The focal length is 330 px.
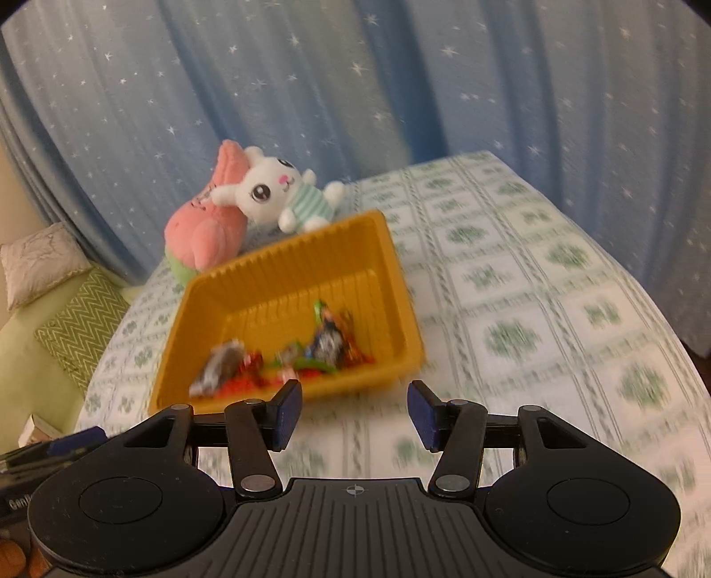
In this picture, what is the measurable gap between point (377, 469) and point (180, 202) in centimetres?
96.6

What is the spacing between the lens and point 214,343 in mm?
397

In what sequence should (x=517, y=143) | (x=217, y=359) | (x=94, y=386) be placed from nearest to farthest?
(x=217, y=359) → (x=94, y=386) → (x=517, y=143)

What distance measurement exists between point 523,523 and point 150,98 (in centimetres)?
102.9

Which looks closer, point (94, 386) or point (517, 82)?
point (94, 386)

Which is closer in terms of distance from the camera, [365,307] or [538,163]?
[365,307]

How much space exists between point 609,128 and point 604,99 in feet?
0.22

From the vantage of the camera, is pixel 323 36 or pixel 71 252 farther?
pixel 71 252

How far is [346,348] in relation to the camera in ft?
1.00

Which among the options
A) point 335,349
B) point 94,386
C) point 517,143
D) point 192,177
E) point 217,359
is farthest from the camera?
point 192,177

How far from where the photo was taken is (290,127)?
0.68 m

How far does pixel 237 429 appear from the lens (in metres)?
0.08

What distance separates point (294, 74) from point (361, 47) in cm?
20.5

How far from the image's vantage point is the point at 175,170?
803mm

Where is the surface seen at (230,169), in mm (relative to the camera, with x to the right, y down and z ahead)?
(-195, -217, 465)

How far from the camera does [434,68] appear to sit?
1.723 ft

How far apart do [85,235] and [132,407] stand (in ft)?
3.87

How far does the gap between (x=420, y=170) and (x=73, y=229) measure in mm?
1433

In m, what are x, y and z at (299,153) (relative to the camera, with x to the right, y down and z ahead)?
(-0.131, -0.364, 0.718)

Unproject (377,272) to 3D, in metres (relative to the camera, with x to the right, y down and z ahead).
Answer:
(0.026, -0.041, 0.393)

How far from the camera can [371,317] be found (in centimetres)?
35.3

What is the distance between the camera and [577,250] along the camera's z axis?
31.8 centimetres

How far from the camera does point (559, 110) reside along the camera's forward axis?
505 millimetres
